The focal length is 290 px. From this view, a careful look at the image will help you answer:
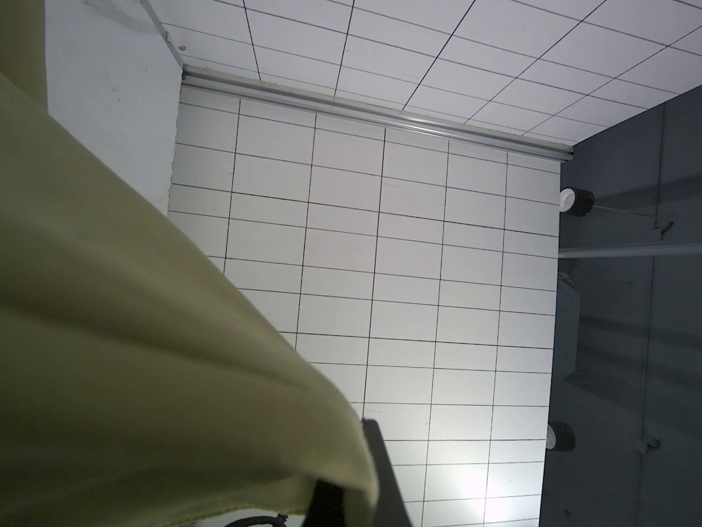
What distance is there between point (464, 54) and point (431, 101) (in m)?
0.14

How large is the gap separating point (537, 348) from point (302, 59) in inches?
32.34

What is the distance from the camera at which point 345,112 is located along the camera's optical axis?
66.3 centimetres

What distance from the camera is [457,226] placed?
726 millimetres

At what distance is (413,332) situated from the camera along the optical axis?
70.2 centimetres

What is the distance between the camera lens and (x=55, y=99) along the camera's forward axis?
10.89 inches

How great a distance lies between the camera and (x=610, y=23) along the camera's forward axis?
40.6 centimetres

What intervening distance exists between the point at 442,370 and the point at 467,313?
5.64 inches

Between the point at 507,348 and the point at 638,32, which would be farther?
the point at 507,348

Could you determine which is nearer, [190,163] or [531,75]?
[531,75]

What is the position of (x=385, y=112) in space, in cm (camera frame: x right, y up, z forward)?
(7.9, 31.9, 67.3)

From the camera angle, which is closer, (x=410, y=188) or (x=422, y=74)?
(x=422, y=74)

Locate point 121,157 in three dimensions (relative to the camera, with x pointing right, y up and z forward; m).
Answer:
(-0.292, 0.125, 0.380)

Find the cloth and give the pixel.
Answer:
[98, 319]

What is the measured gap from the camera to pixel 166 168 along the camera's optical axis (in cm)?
49.7

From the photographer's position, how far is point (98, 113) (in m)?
0.33

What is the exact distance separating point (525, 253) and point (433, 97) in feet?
1.42

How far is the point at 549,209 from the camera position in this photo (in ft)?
2.53
